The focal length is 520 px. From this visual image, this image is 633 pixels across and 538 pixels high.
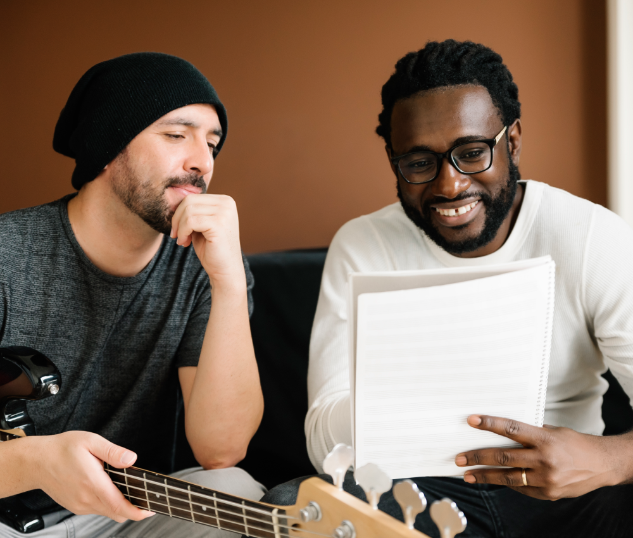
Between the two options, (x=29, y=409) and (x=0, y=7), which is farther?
(x=0, y=7)

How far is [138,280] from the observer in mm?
1274

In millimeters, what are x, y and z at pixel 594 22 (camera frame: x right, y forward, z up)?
(907, 1700, 805)

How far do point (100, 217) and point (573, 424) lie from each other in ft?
4.02

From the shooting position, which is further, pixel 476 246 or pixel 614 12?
pixel 614 12

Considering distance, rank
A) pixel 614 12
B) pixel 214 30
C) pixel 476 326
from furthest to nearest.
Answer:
1. pixel 214 30
2. pixel 614 12
3. pixel 476 326

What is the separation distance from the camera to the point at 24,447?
0.94m

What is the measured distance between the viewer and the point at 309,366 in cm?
122

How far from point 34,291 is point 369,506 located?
0.95 m

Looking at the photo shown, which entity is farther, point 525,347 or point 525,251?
point 525,251

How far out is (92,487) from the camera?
848 mm

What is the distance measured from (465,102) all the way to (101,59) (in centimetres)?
159

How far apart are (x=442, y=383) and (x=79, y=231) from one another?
0.95m

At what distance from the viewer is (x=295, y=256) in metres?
1.73

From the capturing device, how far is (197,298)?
1.33m

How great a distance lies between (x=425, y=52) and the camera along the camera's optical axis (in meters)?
1.19

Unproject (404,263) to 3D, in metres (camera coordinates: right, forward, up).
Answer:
(0.22, 1.30, 0.01)

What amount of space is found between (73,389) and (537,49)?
1.73 m

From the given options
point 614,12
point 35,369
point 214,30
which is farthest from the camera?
point 214,30

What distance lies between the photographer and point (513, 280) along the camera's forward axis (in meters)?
0.74

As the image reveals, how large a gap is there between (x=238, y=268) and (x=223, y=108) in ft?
1.46

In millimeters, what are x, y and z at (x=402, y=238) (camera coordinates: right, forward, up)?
(218, 1316, 78)

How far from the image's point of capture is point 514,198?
1.23m
